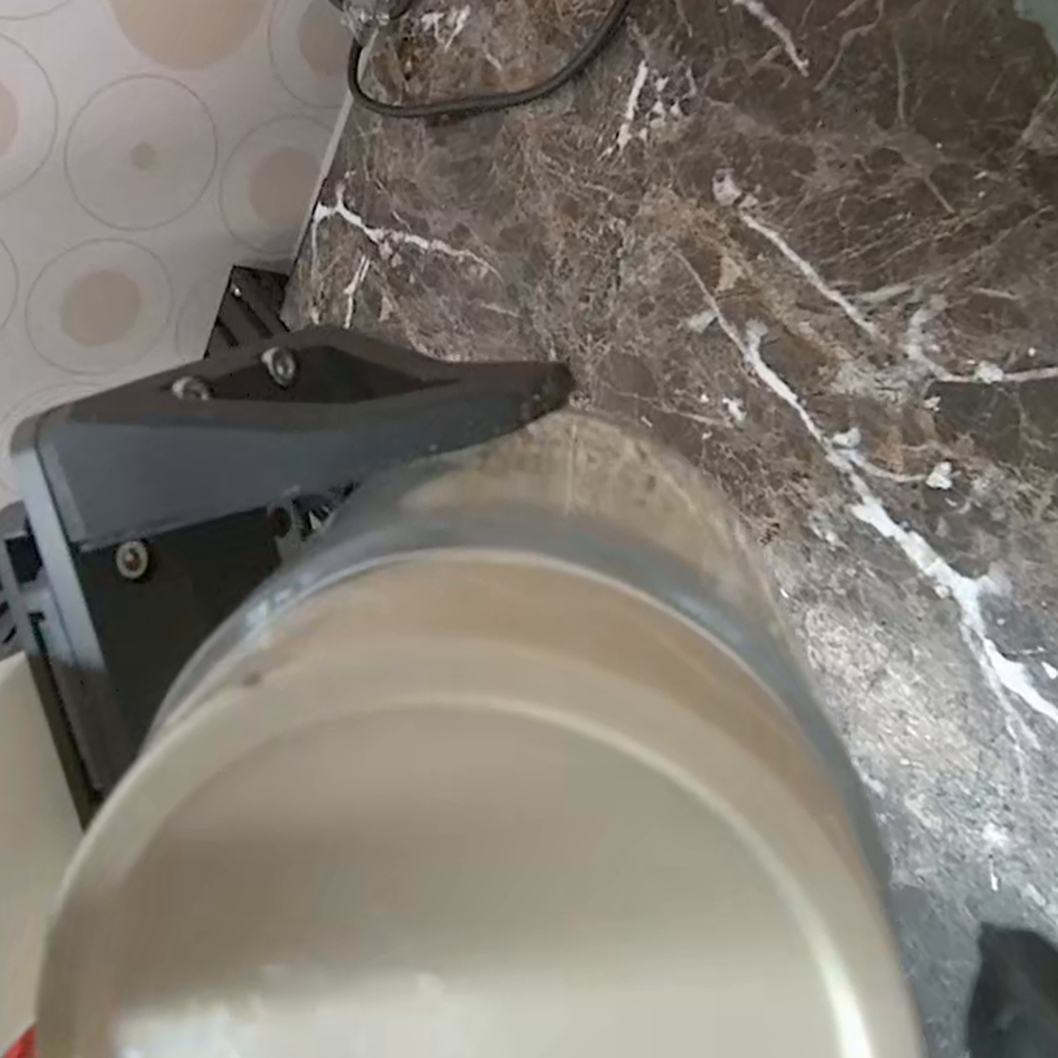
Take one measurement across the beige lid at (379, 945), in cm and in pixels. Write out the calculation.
Actual size ≈ 7.2 cm
Edges: (50, 945), (892, 945)
Size in the image = 892 - 50 = 842 px
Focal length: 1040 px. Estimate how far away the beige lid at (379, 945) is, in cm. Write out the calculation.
Depth = focal length * actual size / size in the image = 1040 * 7.2 / 842 = 8.9 cm
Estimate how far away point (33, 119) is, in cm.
65.4
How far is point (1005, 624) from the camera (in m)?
0.372
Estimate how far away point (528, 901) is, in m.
0.087
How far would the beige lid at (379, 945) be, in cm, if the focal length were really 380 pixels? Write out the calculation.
Depth = focal length * actual size / size in the image = 380 * 7.2 / 842 = 3.2 cm
